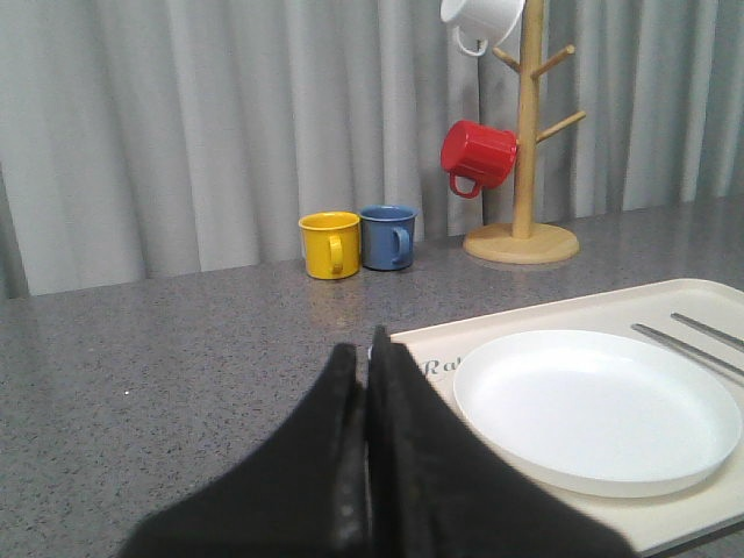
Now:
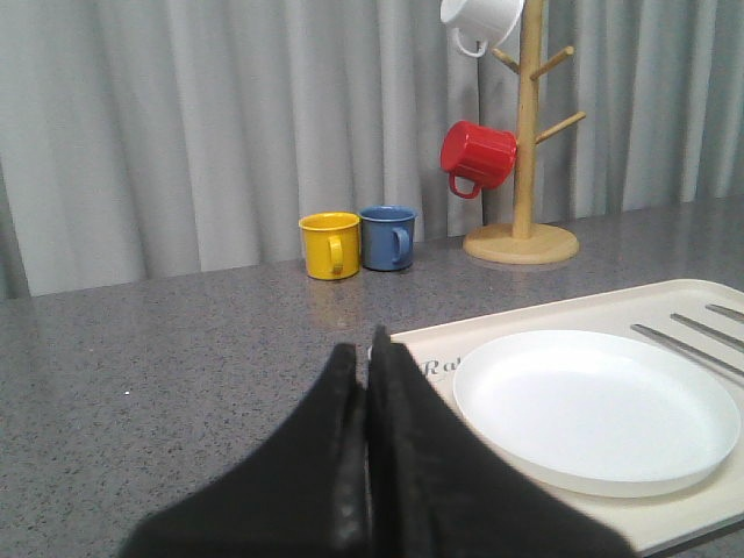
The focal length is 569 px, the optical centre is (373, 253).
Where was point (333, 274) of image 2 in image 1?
[333, 274]
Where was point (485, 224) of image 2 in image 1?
[485, 224]
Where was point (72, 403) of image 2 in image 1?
[72, 403]
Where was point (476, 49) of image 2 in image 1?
[476, 48]
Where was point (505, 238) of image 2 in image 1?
[505, 238]
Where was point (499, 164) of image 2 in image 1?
[499, 163]
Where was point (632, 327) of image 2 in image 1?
[633, 326]
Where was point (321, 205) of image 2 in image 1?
[321, 204]
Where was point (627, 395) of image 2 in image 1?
[627, 395]
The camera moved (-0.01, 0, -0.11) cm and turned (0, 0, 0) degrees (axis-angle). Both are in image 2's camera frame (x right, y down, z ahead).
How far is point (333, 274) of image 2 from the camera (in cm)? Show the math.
Same point in image 1: (333, 274)
Lens distortion: small
Corrected for the turn = (333, 274) rotated by (0, 0, 0) degrees = (333, 274)
Shift in x = 333 − 333 = 0 px, too small to triangulate
Depth ≈ 69.3 cm
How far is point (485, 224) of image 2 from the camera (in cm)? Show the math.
Same point in image 1: (485, 224)
Lens distortion: small
Corrected for the turn = (485, 224) rotated by (0, 0, 0) degrees = (485, 224)
Shift in x = 485 − 485 = 0 px, too small to triangulate
Depth ≈ 87.0 cm
